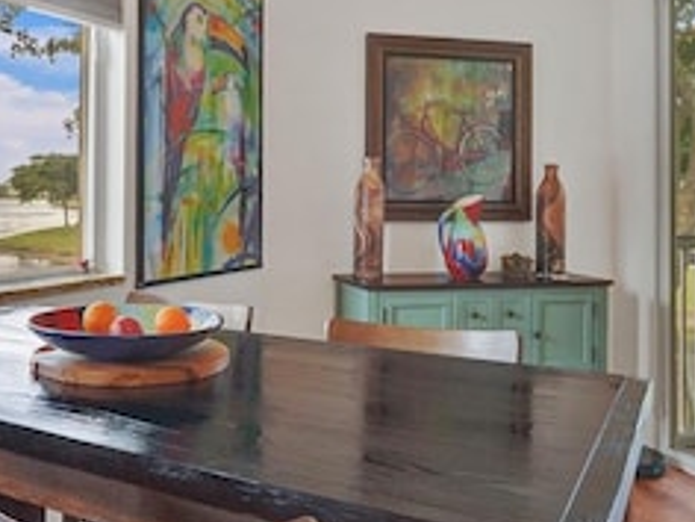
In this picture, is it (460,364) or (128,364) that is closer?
(128,364)

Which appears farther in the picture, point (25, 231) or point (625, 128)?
point (625, 128)

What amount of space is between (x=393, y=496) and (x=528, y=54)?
349 cm

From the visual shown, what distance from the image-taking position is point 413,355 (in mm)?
1719

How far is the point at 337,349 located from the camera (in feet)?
5.70

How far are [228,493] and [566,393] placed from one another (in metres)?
0.71

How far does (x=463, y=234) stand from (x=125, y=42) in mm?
1760

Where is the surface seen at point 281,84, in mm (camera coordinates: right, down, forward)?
(-319, -809, 3571)

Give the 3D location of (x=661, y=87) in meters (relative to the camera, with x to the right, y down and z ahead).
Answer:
(1.46, -0.85, 4.03)

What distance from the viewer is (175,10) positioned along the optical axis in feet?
9.36

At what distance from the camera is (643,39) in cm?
407

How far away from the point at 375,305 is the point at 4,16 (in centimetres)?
188

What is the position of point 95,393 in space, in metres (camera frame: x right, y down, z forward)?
(-0.43, 0.22, 1.31)

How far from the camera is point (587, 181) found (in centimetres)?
425

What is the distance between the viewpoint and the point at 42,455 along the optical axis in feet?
3.61

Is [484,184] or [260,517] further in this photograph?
[484,184]

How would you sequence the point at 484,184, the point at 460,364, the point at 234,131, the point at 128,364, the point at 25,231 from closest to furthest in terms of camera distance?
the point at 128,364
the point at 460,364
the point at 25,231
the point at 234,131
the point at 484,184

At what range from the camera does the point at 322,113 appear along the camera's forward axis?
3.69 m

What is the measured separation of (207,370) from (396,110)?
258 centimetres

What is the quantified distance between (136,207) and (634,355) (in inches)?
104

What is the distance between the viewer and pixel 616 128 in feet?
14.0

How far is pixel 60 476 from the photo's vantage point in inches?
44.0

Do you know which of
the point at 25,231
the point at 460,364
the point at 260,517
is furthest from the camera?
the point at 25,231
